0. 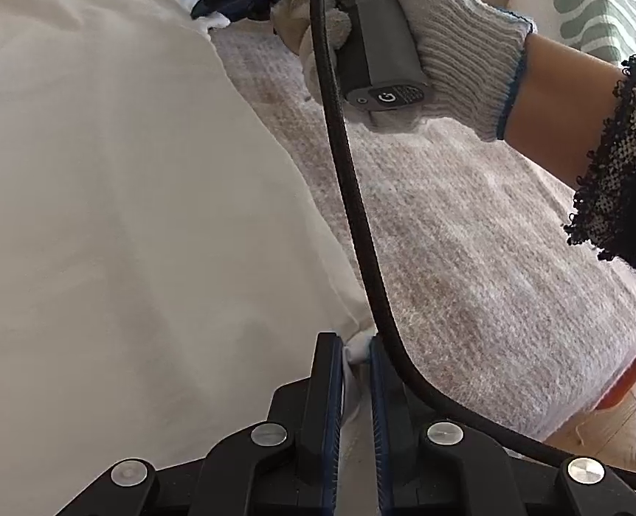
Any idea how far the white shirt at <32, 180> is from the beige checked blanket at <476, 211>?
9.5 inches
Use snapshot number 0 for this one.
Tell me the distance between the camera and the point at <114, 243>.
6.7 inches
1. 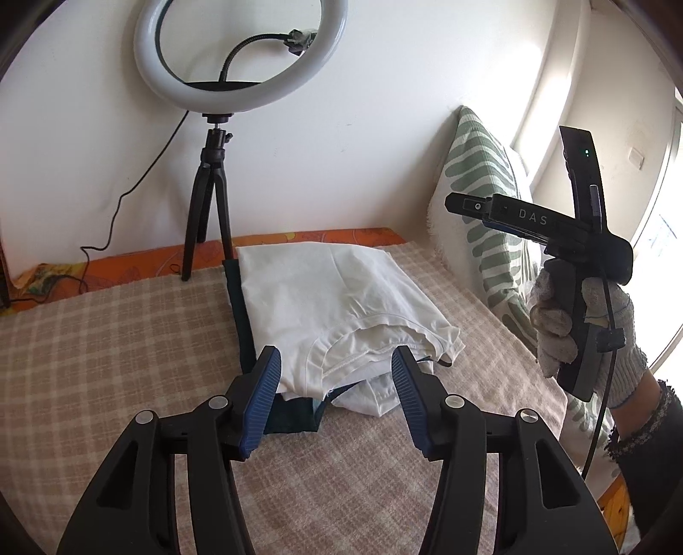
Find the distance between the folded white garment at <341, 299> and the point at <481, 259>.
18.2 inches
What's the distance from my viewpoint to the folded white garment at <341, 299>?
12.1 inches
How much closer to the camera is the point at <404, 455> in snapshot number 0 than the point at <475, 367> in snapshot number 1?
11.5 inches
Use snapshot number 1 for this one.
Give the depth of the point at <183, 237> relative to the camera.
15.1 inches
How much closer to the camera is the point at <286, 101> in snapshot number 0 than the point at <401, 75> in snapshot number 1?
4.3 inches
